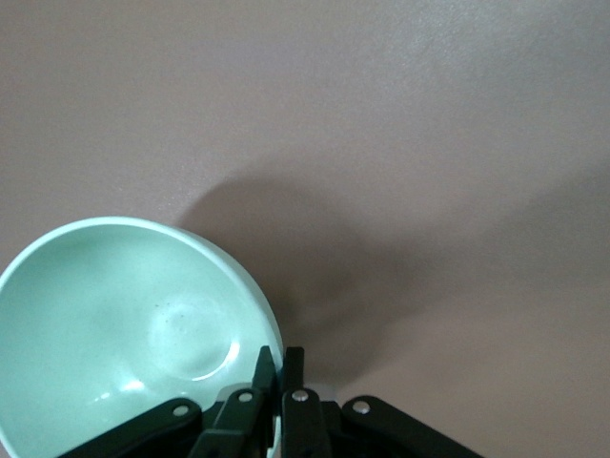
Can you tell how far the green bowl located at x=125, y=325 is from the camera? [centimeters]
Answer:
18.5
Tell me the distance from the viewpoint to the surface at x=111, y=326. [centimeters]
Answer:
18.2
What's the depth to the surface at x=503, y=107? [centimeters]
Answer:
17.1
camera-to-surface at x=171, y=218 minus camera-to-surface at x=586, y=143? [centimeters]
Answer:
4.4
